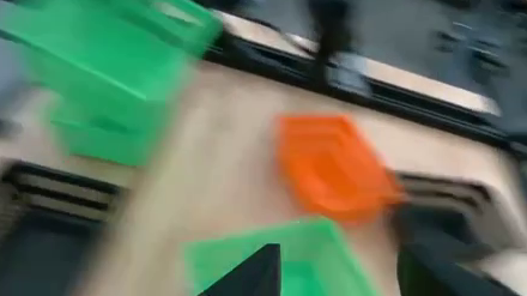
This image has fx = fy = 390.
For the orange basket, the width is 161 millimeters.
